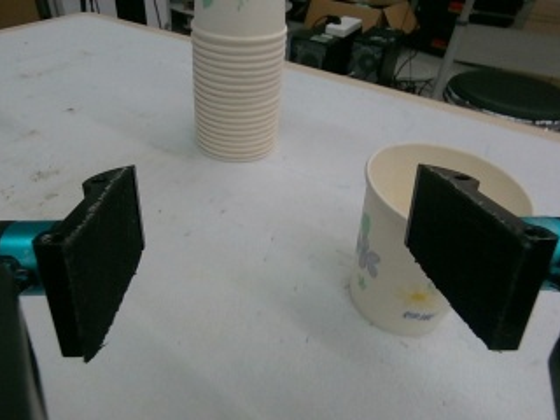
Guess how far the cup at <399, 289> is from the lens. approximately 18.2 centimetres
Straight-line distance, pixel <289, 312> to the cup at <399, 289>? approximately 6.1 centimetres
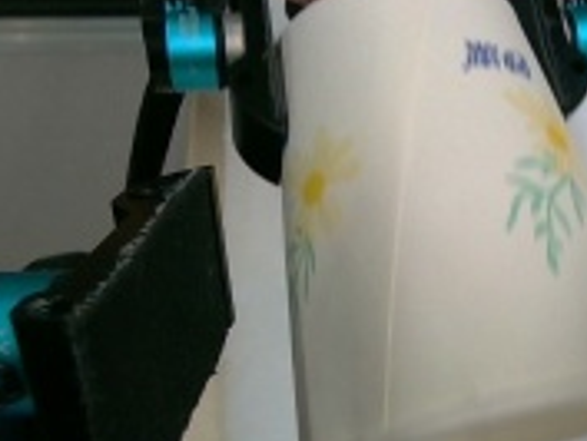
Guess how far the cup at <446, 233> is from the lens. approximately 10.0 centimetres
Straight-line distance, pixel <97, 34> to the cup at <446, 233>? approximately 146.3 centimetres
